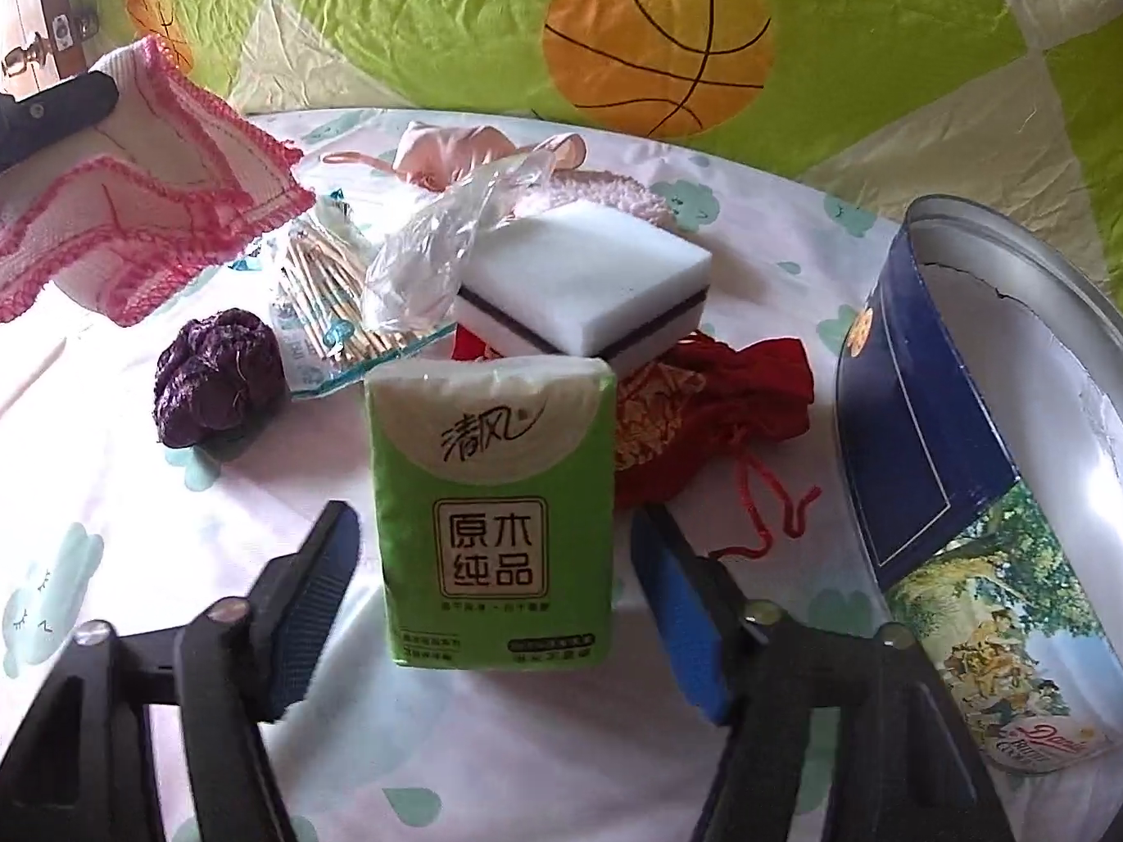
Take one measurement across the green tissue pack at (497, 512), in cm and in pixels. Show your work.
Real size ≈ 4.5 cm
Edges: (377, 512), (612, 512)
Size in pixels = 612 - 377 = 235 px
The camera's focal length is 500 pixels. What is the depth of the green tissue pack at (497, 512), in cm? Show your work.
Depth = focal length × real size / size in pixels = 500 × 4.5 / 235 = 9.6 cm
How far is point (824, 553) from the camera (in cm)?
12.5
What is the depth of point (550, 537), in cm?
9.1
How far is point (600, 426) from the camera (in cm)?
9.1
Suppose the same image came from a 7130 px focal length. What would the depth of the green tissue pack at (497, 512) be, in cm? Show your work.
Depth = focal length × real size / size in pixels = 7130 × 4.5 / 235 = 136.5 cm
